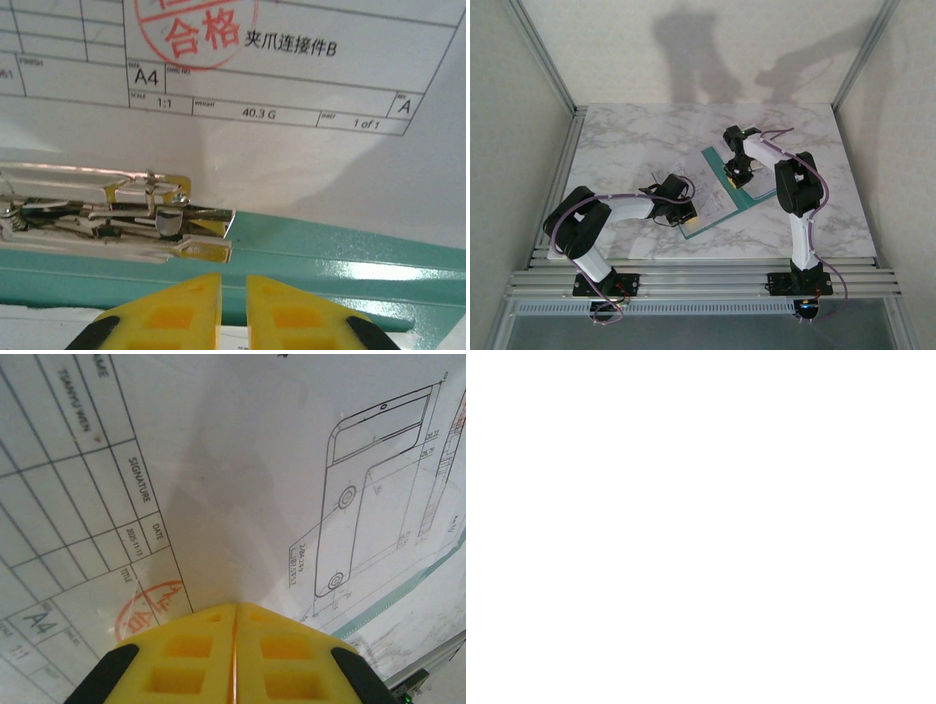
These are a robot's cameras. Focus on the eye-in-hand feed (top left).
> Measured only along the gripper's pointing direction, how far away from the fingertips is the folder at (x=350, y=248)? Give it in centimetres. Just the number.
0.9
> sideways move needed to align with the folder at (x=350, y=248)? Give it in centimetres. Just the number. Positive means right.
3.9
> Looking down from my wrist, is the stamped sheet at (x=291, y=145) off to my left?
Nope.
